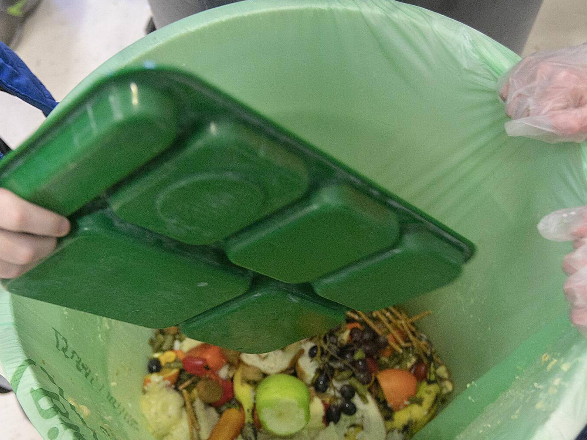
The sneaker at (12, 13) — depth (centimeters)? Around 113.2 cm.
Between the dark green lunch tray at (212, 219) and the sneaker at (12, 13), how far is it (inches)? Around 35.8 in.
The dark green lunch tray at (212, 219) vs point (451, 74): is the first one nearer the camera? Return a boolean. True
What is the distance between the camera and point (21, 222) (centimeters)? Around 40.7 cm.
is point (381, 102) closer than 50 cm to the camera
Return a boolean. False
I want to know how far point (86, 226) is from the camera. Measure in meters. Around 0.436 m.
